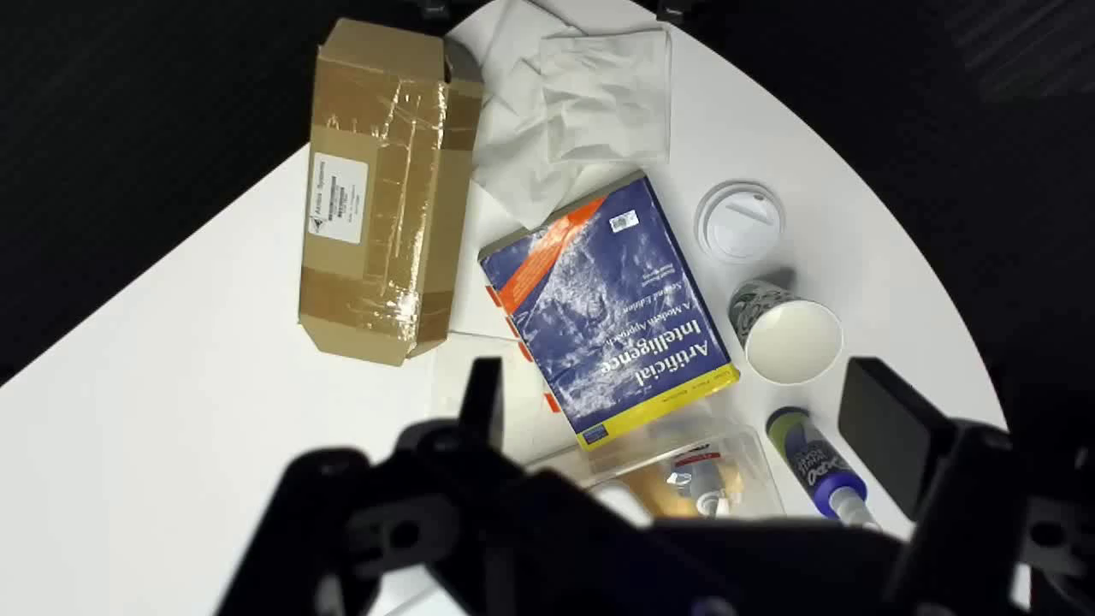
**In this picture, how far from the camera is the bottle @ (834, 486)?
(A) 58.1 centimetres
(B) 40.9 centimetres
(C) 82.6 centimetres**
A

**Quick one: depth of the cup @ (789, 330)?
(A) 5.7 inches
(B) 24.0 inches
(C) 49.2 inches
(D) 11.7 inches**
B

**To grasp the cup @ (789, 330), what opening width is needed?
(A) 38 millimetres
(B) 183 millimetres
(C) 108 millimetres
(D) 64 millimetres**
C

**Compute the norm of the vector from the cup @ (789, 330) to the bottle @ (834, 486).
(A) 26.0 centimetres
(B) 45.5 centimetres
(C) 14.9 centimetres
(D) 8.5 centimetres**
C

